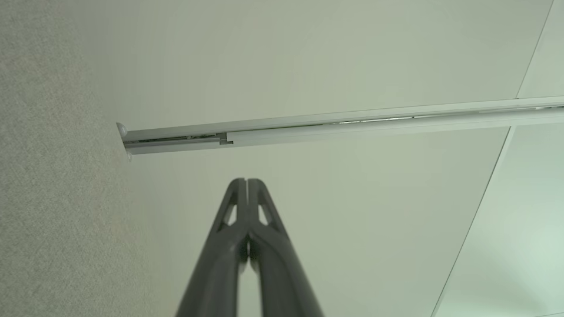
- How far is point (114, 149) from where the picture was taken?
- Its depth is about 33.8 centimetres.
- What's the distance between point (458, 179) and point (7, 78)?
- My estimate is 102.8 centimetres.
- How far would I have to move to get from point (6, 111) to point (389, 284) in a straight line?
- The distance is about 120.8 centimetres.
- From the camera's point of view, is point (561, 265) or point (458, 179) farther away?
- Point (561, 265) lies farther out.
- Please report the distance between the lens and point (6, 111).
- Maybe 16.9 centimetres.
- From where the camera is, is point (478, 193) the more distant one compared to point (7, 78)? True or false?
- true
- Report the depth value at point (389, 284).
- About 110.1 centimetres.
